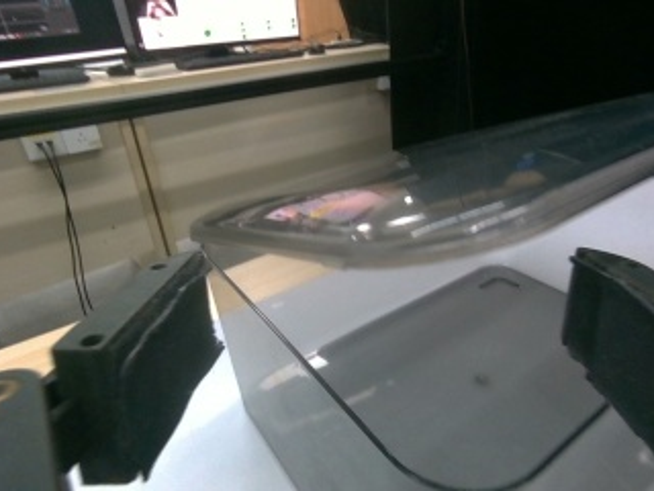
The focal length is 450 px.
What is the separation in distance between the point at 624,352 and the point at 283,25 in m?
1.815

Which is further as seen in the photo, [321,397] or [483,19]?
[483,19]

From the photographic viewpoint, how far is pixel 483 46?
1263mm

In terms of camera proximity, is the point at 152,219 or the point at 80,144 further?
the point at 152,219

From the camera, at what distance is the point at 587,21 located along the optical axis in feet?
3.268

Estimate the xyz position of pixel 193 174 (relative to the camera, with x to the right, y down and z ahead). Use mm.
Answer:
(-418, -221, 1409)

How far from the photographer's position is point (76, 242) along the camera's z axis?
1.257 m

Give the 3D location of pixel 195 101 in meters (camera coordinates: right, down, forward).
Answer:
(-0.282, -0.310, 0.964)

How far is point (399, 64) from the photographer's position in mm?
1232

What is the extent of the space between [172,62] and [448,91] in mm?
934

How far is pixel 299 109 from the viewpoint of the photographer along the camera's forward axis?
4.987ft

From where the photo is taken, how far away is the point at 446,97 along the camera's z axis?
1.354 m

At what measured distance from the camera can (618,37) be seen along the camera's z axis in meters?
0.951

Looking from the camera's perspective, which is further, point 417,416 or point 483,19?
point 483,19

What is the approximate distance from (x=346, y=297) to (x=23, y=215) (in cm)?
116.3

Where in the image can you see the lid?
(483, 195)

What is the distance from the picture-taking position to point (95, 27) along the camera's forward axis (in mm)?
1395

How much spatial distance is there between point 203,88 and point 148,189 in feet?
1.591
